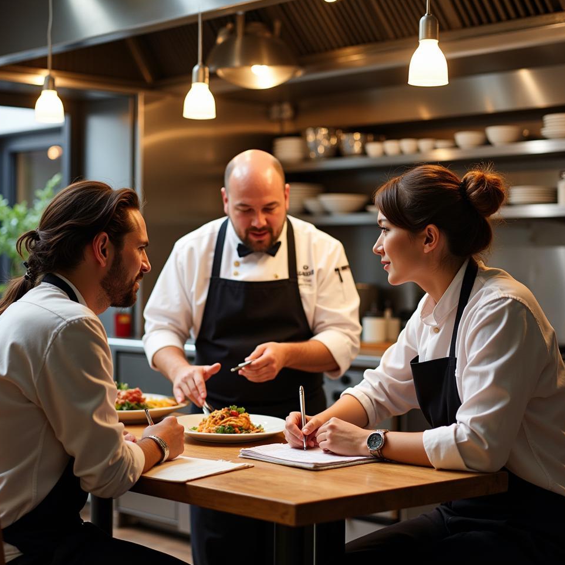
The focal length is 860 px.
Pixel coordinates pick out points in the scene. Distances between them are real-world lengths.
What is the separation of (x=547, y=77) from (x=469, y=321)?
2.61 m

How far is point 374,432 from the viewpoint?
2128 mm

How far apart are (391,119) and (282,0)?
5.46ft

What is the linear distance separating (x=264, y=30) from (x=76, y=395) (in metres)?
2.86

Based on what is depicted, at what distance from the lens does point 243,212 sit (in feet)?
10.7

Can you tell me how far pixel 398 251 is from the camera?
7.44 feet

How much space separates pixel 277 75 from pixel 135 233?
6.10 feet

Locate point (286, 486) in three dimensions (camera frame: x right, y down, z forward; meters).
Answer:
(0.01, 0.44, 1.83)

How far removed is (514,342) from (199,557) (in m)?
1.64

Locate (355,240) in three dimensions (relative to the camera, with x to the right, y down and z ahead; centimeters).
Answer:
(44, -25, 517)

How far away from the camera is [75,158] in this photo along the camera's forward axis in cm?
524

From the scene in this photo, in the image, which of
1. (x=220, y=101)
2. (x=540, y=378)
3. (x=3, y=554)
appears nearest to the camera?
(x=3, y=554)

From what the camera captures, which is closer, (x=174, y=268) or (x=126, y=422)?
(x=126, y=422)

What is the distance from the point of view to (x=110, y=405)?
189 cm

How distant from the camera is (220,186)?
522cm

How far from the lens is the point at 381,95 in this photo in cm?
492

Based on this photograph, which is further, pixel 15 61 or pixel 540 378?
pixel 15 61

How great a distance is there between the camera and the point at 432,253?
224 centimetres

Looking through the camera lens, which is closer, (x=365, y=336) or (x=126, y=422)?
(x=126, y=422)

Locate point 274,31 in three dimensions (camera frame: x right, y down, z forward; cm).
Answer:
(-4, -131, 451)

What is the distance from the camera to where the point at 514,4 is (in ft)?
12.5

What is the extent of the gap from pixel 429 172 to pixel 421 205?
0.09 meters

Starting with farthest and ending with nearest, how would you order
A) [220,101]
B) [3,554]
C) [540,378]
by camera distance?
[220,101]
[540,378]
[3,554]
